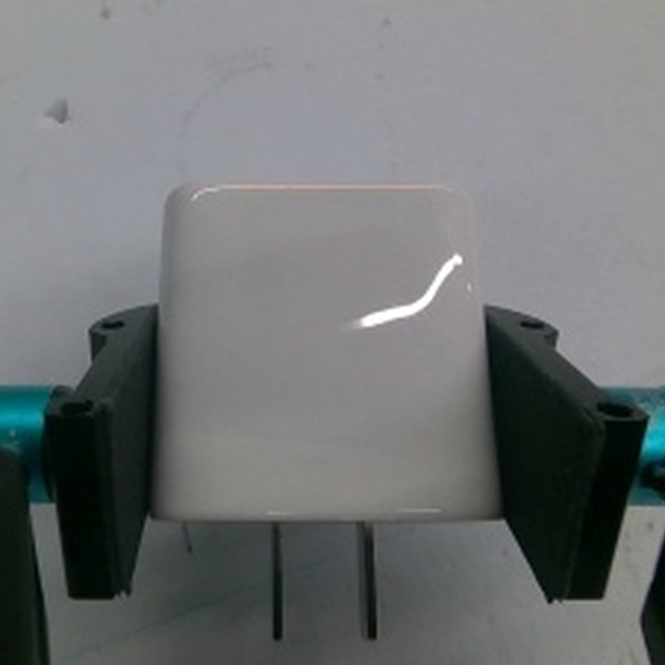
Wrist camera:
Would a 0.7 inches slot accommodate the glossy white plug-in charger widthwise?
no
distance camera the glossy white plug-in charger
(Unit: inches) Digits only.
3.0
